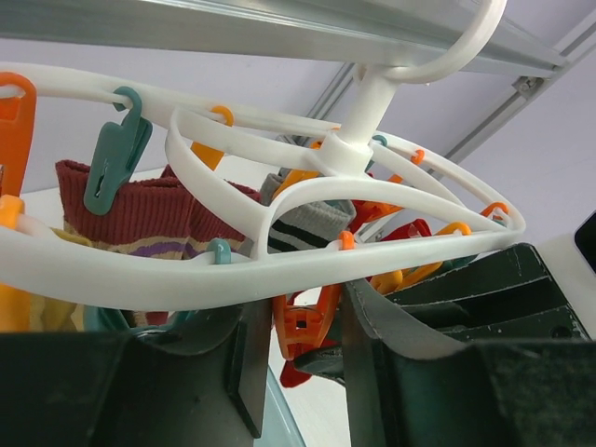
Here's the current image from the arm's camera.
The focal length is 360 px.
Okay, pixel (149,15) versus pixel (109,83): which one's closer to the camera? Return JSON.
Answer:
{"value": "pixel (149,15)"}
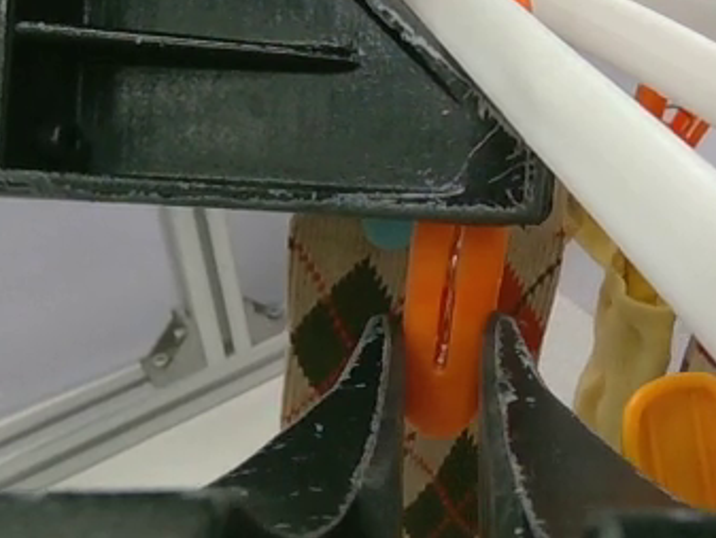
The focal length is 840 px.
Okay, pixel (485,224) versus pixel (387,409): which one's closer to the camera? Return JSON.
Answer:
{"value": "pixel (387,409)"}
